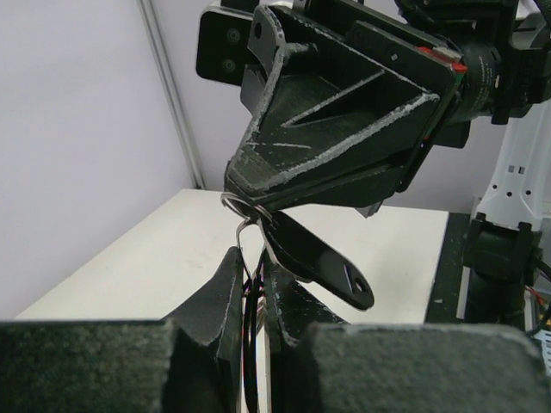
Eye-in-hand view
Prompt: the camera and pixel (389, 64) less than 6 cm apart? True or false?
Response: False.

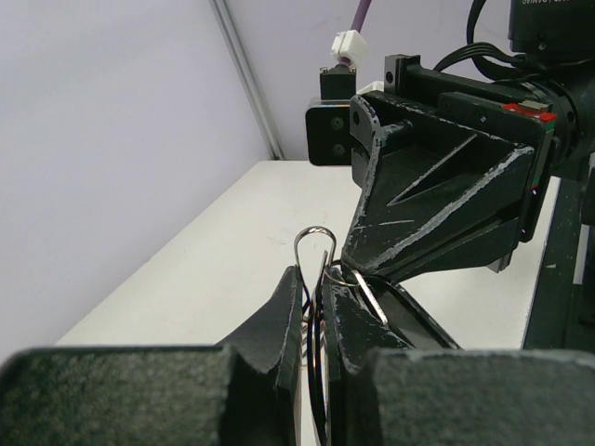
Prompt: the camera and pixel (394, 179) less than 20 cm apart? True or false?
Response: True.

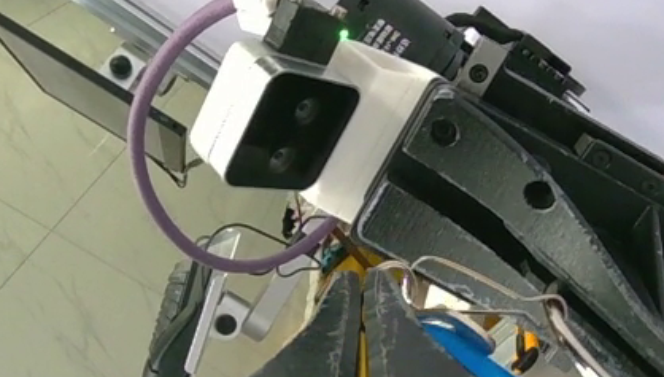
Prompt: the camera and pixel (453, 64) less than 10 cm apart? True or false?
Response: False.

